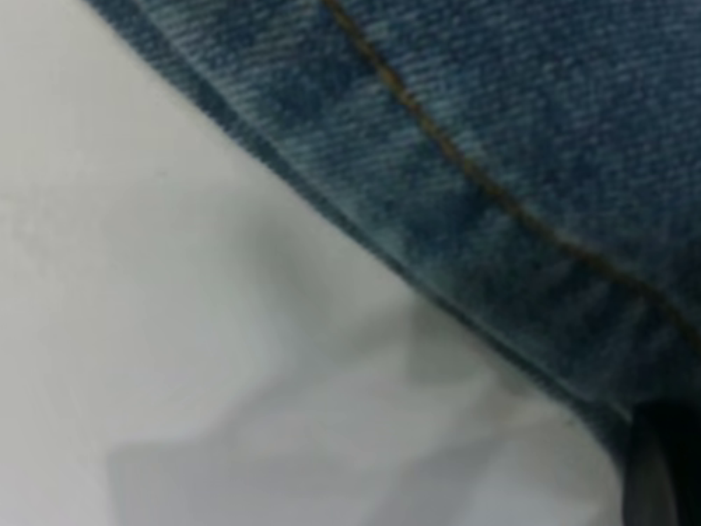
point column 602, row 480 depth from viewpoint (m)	0.135
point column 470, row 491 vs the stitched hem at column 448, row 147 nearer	stitched hem at column 448, row 147
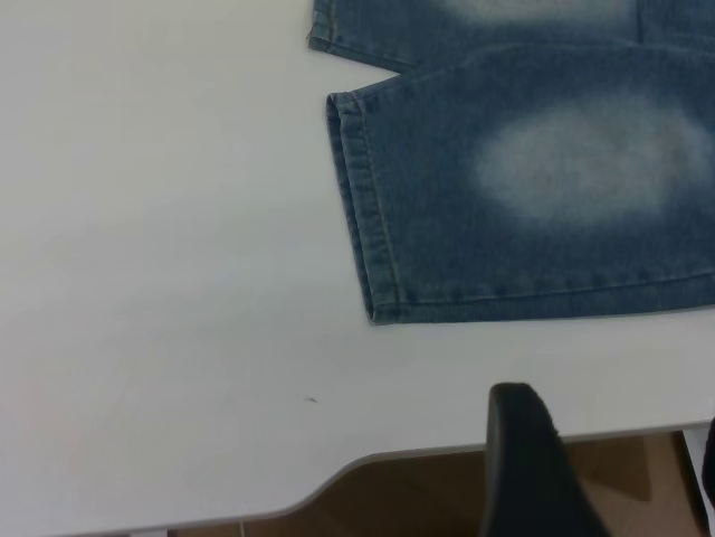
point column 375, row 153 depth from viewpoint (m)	0.462
